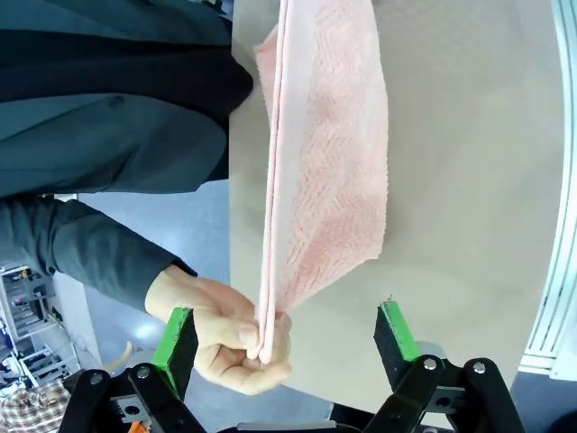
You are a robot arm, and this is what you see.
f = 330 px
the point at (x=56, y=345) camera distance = 387.2 cm
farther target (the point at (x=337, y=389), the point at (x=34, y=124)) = the point at (x=337, y=389)
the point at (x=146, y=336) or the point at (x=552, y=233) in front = the point at (x=552, y=233)
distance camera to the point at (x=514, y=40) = 35.2 cm
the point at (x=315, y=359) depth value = 62.2 cm
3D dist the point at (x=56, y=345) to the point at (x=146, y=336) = 288.2 cm
